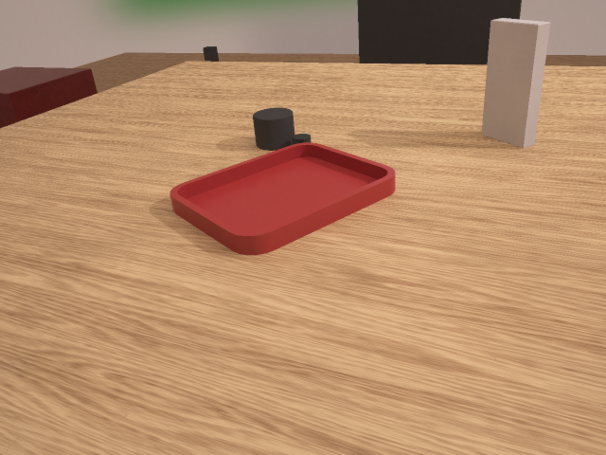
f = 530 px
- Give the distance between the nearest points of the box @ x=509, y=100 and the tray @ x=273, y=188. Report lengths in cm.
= 15.9
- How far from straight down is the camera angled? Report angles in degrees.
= 62
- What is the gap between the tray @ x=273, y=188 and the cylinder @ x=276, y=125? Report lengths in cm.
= 3.6
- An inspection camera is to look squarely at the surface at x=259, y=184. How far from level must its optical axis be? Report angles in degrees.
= 90
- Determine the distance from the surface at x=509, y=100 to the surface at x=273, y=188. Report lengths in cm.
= 26.2
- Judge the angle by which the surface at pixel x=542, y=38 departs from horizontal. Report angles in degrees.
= 90
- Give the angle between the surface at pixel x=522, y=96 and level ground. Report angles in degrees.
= 90
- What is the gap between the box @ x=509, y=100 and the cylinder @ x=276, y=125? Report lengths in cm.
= 21.0
